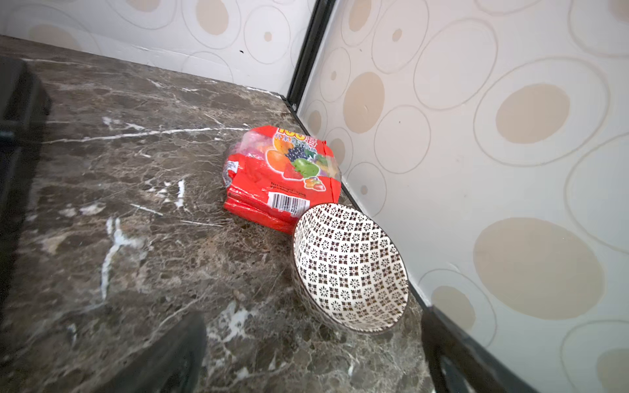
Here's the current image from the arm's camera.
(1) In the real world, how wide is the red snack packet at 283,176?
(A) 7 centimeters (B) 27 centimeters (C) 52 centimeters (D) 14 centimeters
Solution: D
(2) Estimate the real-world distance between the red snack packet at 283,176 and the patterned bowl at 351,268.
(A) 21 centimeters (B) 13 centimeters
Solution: B
